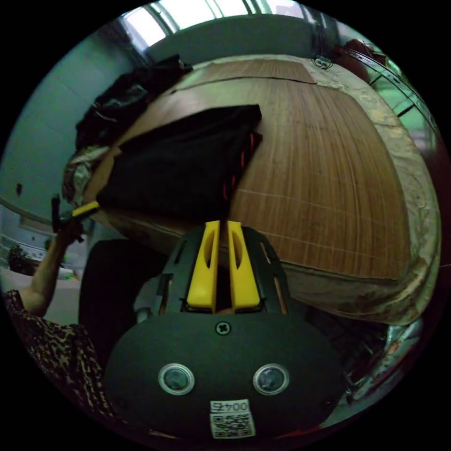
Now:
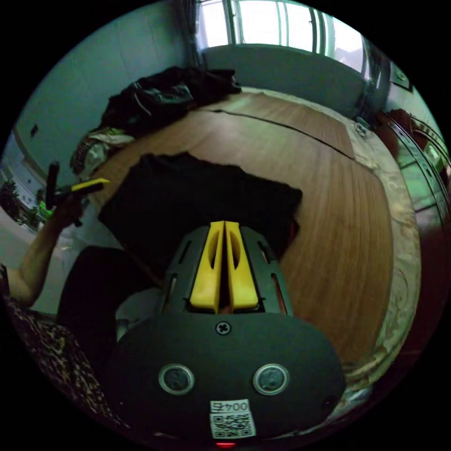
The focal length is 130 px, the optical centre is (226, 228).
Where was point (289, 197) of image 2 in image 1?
[245, 120]
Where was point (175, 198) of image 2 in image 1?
[148, 163]
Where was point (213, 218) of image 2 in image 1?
[180, 160]
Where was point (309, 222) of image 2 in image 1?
[274, 134]
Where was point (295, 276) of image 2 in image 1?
[272, 179]
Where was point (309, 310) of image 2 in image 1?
[305, 212]
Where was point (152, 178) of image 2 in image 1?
[130, 160]
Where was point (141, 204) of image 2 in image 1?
[124, 182]
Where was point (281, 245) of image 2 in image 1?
[245, 154]
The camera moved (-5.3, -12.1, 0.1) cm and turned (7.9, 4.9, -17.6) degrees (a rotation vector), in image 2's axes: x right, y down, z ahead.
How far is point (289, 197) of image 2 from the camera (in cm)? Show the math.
Match in image 1: (245, 120)
Lens distortion: too large to triangulate
Estimated depth ≈ 27.7 cm
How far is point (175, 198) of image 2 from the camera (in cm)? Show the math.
Match in image 1: (148, 163)
Lens distortion: too large to triangulate
Estimated depth ≈ 29.6 cm
